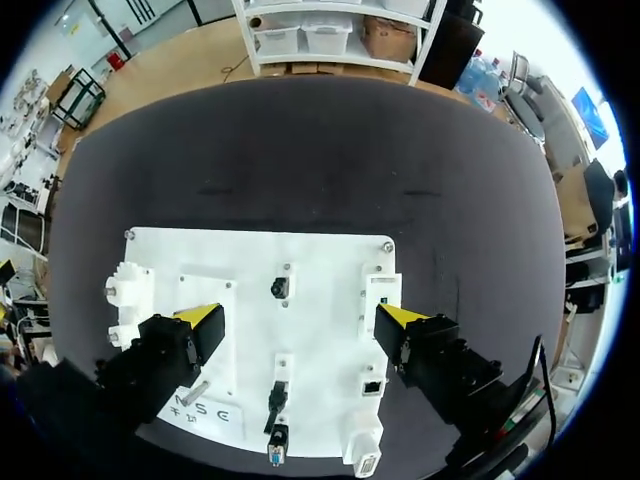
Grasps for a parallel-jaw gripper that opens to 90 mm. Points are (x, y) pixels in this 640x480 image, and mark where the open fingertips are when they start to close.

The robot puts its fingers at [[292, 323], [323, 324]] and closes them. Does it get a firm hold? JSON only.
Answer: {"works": false, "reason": "misses"}

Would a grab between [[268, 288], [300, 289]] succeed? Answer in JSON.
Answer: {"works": true}

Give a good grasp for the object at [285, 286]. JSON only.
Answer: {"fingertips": [[264, 285], [304, 287]]}

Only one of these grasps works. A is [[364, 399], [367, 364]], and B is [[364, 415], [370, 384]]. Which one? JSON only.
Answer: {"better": "A", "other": "finger_hits_object"}

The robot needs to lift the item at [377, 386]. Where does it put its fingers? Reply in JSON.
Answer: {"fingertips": [[344, 384], [391, 380]]}

